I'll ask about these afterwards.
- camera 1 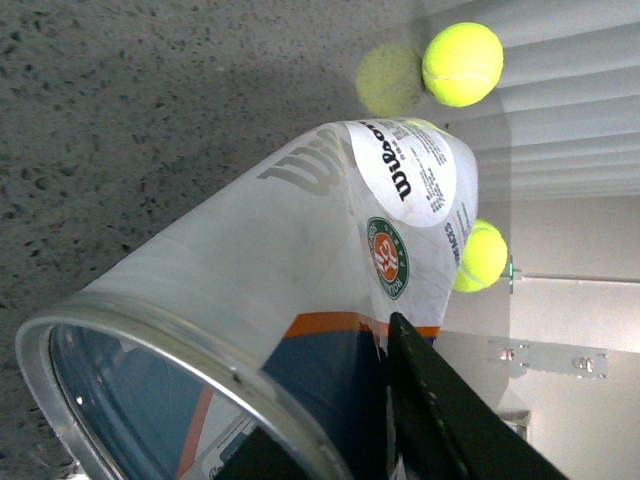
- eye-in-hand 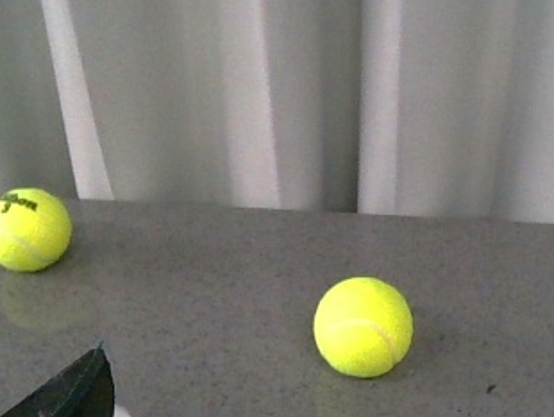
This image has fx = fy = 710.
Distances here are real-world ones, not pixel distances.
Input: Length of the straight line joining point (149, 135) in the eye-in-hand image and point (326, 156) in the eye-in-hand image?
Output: Around 6.8 inches.
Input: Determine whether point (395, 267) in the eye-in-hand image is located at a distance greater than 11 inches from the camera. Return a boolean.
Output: True
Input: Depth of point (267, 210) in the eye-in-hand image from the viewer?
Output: Around 27.7 inches.
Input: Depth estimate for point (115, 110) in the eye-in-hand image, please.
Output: Around 26.7 inches.
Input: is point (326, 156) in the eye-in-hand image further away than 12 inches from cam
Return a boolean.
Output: True
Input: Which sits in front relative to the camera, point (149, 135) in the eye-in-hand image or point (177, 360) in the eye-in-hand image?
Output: Point (177, 360) in the eye-in-hand image.
